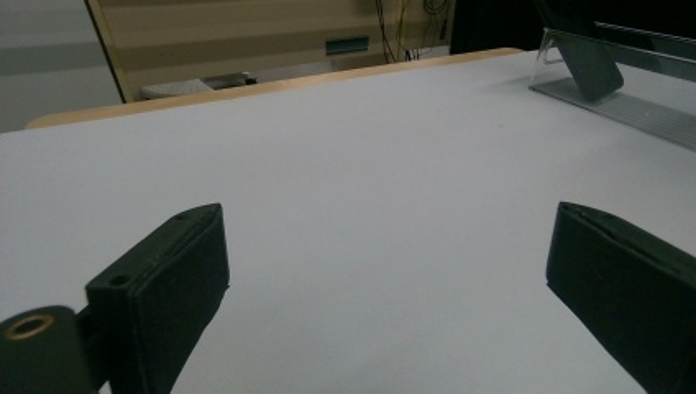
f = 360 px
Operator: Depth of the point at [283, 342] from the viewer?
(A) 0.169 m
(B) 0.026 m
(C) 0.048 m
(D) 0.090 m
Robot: (A)
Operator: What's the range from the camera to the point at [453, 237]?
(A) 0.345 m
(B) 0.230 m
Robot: (B)
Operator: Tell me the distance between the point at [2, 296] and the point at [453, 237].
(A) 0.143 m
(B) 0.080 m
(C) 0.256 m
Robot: (C)
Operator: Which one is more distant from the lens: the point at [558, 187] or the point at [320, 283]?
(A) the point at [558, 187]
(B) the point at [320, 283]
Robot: (A)
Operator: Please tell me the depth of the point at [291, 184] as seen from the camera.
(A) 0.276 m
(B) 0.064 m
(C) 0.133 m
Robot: (A)
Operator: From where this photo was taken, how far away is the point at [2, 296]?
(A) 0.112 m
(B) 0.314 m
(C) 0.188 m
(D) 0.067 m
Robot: (C)
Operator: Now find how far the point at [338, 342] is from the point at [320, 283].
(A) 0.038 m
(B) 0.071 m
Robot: (A)
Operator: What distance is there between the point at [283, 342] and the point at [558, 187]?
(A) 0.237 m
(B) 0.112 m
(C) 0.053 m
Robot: (A)
